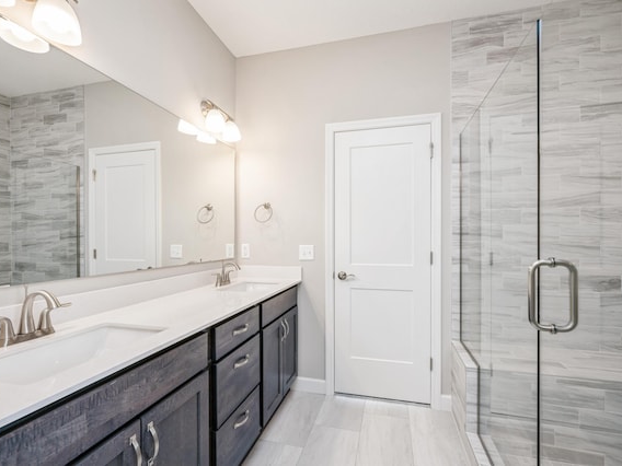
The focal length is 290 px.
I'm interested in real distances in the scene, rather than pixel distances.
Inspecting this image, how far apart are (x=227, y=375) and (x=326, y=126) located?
1.86 metres

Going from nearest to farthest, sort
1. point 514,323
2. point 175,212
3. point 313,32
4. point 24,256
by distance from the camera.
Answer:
point 24,256 < point 514,323 < point 175,212 < point 313,32

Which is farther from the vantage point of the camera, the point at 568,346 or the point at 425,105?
the point at 425,105

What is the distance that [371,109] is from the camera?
7.36ft

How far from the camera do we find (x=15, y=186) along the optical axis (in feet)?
3.56

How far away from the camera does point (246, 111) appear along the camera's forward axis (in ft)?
8.32

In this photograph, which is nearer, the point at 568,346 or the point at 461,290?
the point at 568,346

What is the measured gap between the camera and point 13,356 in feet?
3.00

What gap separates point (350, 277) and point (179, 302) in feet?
4.03

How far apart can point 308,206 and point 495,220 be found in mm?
1301

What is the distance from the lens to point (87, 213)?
4.43 feet

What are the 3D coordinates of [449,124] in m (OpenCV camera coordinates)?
(1.01, -0.79, 2.10)

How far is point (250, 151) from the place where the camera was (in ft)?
8.26

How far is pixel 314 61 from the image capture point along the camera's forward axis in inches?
93.3

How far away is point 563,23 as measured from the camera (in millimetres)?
1819

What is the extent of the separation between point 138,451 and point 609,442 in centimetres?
210

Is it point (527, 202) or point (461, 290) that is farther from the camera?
point (461, 290)

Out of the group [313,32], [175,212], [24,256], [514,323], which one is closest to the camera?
[24,256]

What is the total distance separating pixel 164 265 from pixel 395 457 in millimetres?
1737

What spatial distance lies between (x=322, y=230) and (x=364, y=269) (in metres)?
0.45

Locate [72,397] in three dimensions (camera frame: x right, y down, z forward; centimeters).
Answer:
(-58, 40, 73)

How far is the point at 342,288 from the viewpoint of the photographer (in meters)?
2.30

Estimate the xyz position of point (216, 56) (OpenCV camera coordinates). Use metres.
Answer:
(-0.74, -1.38, 2.30)
